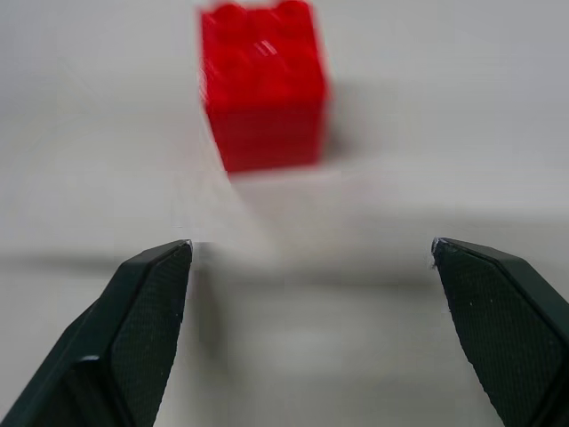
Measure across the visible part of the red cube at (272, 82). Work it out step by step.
Real size ≈ 3.0 cm
Opposite edges: (202, 91), (325, 76)
Size in pixels = √((325 - 202)² + (91 - 76)²) = 124 px
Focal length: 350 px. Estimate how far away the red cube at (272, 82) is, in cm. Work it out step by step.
Distance = focal length · real size / size in pixels = 350 · 3.0 / 124 = 8.5 cm
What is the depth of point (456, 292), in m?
0.088
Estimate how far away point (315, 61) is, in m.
0.086
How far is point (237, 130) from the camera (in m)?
0.093
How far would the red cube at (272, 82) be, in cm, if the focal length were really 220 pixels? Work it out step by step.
Distance = focal length · real size / size in pixels = 220 · 3.0 / 124 = 5.3 cm
